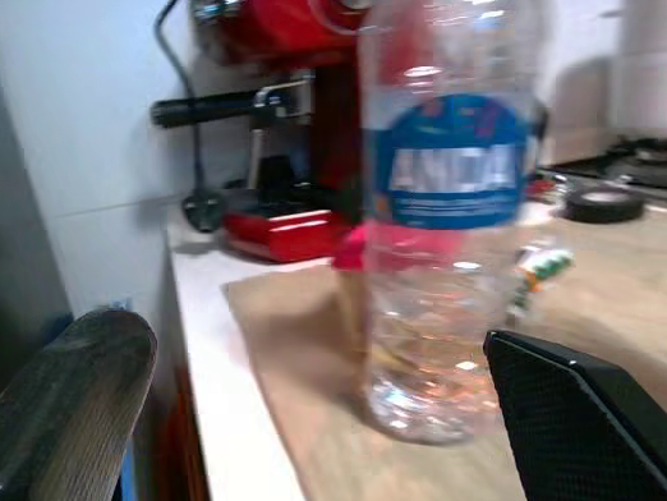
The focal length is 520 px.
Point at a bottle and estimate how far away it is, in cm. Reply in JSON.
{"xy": [450, 51], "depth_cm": 16.5}
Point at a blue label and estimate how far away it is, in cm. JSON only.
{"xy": [450, 160], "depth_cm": 17.6}
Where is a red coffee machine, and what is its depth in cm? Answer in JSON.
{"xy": [288, 30], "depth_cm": 43.5}
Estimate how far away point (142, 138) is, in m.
0.612
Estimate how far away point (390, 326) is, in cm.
21.5
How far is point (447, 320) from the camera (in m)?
0.203
